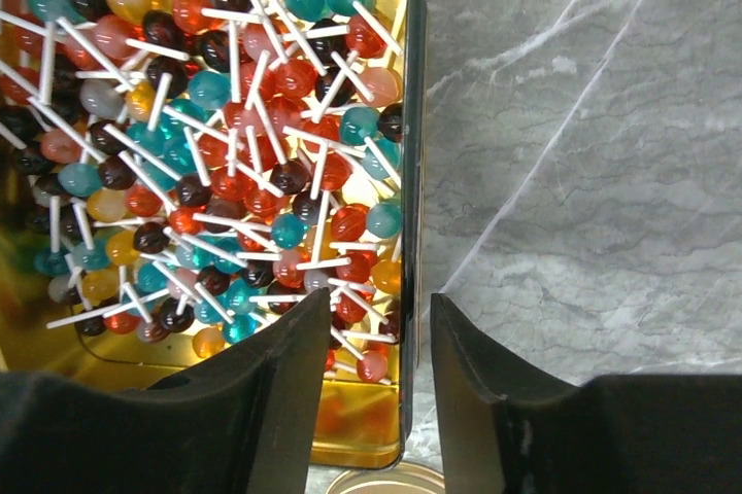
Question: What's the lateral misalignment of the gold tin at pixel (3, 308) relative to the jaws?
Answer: left by 0.157 m

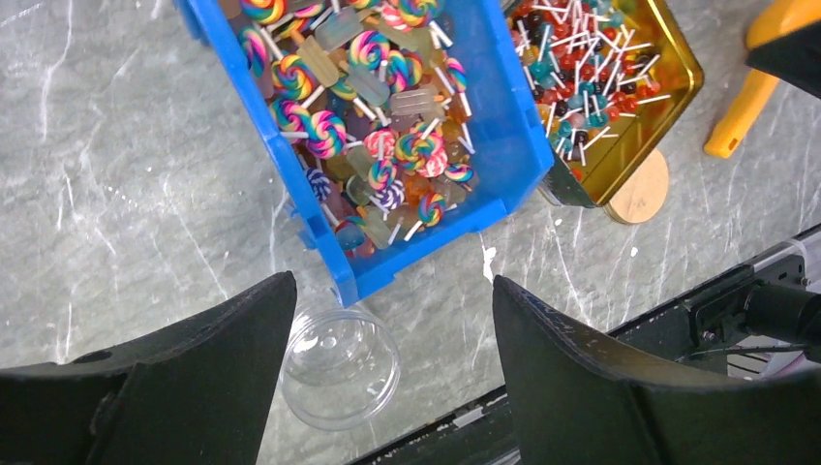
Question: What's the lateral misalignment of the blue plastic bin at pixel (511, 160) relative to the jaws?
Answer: right by 0.073 m

